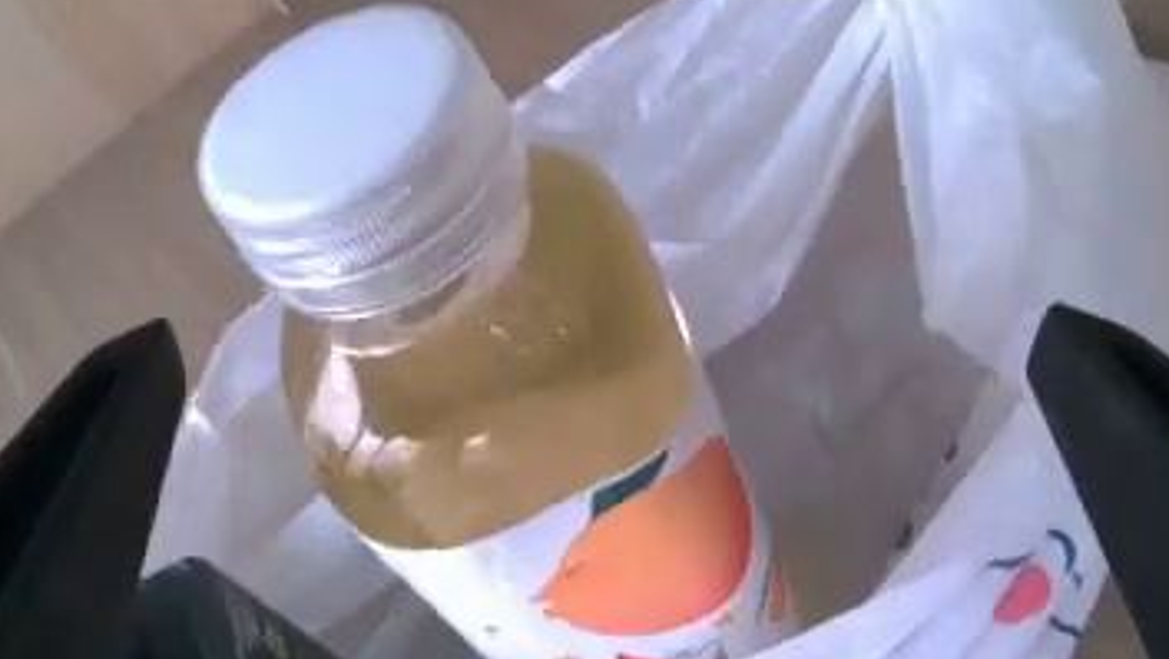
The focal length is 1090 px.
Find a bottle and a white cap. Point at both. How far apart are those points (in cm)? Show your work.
Bottle: at (498, 392), depth ~ 15.7 cm
White cap: at (359, 144), depth ~ 13.6 cm
Difference in the image plane ~ 3.5 cm
Depth difference = 15.7 - 13.6 = 2.1 cm
Distance = sqrt(difference in the image plane**2 + depth difference**2) = sqrt(3.5**2 + 2.1**2) = 4.1 cm
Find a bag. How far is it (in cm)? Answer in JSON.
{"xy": [859, 173], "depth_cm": 29.1}
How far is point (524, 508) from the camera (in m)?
0.164
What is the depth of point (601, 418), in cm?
16.1
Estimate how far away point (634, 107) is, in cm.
31.1
